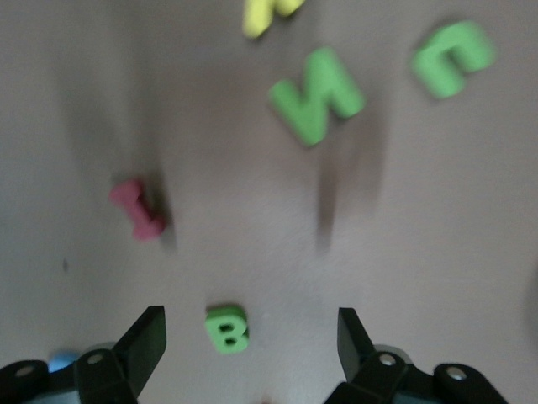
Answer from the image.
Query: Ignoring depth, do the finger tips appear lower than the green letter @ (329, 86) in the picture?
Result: yes
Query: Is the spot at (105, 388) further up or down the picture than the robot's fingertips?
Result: down
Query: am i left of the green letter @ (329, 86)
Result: yes
